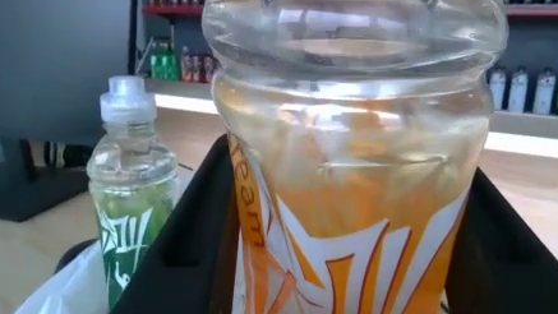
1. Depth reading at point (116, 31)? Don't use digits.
twenty-six inches
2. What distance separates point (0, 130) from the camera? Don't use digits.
thirty inches
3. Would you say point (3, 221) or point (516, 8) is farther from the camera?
point (516, 8)
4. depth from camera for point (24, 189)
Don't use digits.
thirty-one inches
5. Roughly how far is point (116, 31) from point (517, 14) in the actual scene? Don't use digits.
sixty-six inches
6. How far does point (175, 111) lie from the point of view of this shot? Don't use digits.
thirty-two inches
